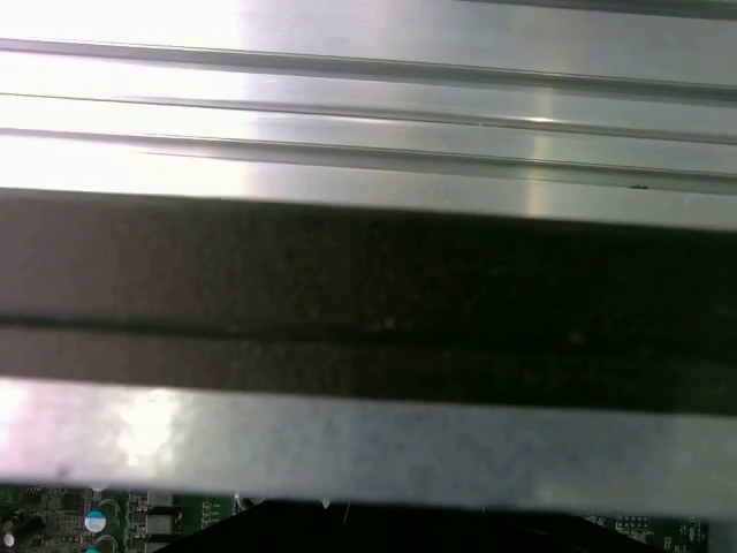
What's the camera's distance to pixel x=616, y=126? [centimetres] Format: JSON
Answer:
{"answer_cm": 20.4}
Does pixel x=504, y=53 sit beyond the 40 cm mark from the camera? Format: JSON
Answer:
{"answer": false}
I need to know if pixel x=389, y=190 is closer than 9 cm to the camera. Format: JSON
Answer:
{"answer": false}
distance from camera to pixel x=663, y=161? [centimetres] Format: JSON
Answer:
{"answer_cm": 20.4}
Guess how far pixel x=663, y=105 is from the lens. [centimetres] Format: JSON
Answer:
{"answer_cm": 20.4}
